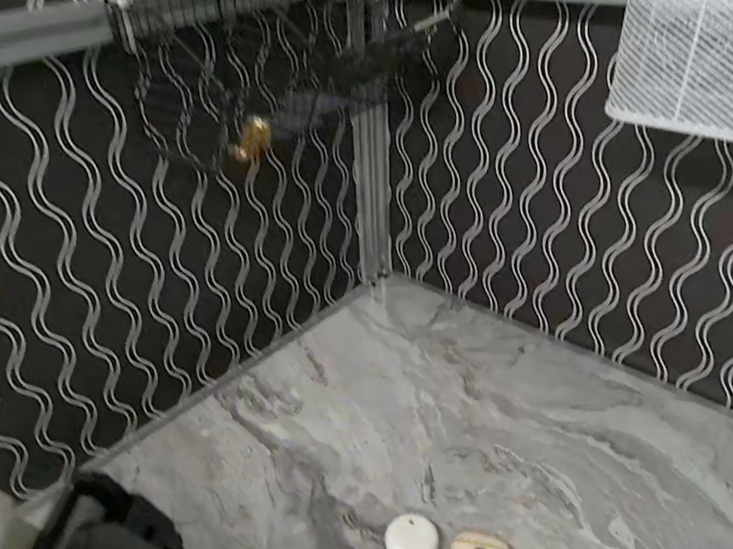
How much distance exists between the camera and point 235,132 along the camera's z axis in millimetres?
725

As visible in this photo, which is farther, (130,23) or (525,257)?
(525,257)

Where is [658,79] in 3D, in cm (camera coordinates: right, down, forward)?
(24.5, -14.9, 52.2)

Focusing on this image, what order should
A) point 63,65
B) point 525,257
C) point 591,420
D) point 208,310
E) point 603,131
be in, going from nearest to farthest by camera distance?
point 63,65
point 591,420
point 603,131
point 208,310
point 525,257

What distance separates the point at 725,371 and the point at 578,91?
1.154 ft

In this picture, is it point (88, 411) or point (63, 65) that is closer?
point (63, 65)

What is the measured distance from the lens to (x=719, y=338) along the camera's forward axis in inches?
26.82

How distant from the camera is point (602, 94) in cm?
69.1

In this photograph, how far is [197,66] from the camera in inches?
26.40

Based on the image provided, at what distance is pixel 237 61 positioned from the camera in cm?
70.9

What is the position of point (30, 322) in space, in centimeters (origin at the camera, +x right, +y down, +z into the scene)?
(-33.9, 4.9, 59.8)

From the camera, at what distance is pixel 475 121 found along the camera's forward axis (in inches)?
31.73

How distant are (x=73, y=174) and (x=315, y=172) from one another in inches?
13.32

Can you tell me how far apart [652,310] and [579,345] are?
0.112 meters

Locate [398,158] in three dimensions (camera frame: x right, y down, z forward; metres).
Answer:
(0.046, -0.156, 0.913)

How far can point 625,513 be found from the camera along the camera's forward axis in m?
0.549

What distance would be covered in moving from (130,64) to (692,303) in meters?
0.656

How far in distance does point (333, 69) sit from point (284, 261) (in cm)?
25.2

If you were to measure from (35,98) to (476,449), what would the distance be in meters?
0.531

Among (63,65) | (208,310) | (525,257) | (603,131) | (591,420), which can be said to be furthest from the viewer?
(525,257)

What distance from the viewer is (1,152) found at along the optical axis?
0.542m

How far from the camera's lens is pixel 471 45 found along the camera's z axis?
77.5 centimetres

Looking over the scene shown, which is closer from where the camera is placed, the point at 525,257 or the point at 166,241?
the point at 166,241
